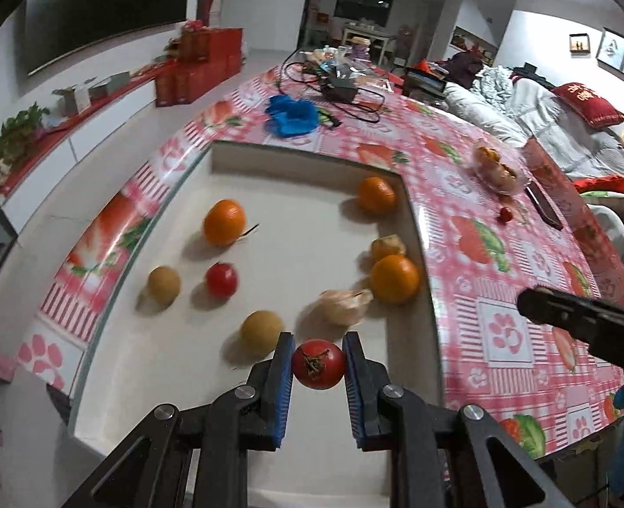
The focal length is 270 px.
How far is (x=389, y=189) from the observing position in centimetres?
24.7

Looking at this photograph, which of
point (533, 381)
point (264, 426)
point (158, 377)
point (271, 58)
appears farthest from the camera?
point (271, 58)

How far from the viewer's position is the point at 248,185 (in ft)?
0.86

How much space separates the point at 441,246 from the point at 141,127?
6.207 ft

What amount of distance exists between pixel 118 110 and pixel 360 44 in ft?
4.93

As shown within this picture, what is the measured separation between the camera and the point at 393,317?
0.19m

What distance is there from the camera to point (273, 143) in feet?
1.09

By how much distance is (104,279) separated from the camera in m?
0.16

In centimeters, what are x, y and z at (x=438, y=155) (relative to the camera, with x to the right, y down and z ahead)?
(21.6, -17.2, 40.3)

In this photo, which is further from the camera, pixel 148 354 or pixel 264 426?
pixel 148 354

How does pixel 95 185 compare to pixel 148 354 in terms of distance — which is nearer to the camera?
pixel 148 354

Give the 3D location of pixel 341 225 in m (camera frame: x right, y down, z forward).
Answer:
(0.026, -0.026, 0.244)

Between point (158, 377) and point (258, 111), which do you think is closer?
point (158, 377)

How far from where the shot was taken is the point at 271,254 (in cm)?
20.9

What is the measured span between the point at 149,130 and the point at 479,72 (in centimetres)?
296.3

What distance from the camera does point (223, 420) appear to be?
6.0cm

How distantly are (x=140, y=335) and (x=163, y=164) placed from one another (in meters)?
0.18

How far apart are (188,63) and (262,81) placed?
1993 mm

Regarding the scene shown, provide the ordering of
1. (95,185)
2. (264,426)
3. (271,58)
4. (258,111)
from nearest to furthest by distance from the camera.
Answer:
1. (264,426)
2. (258,111)
3. (95,185)
4. (271,58)

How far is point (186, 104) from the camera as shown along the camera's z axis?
1690 mm

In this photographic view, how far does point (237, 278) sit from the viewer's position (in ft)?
0.58

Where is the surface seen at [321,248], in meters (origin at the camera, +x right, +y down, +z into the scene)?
(0.008, -0.004, 0.222)

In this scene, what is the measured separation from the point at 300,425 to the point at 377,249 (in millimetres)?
141
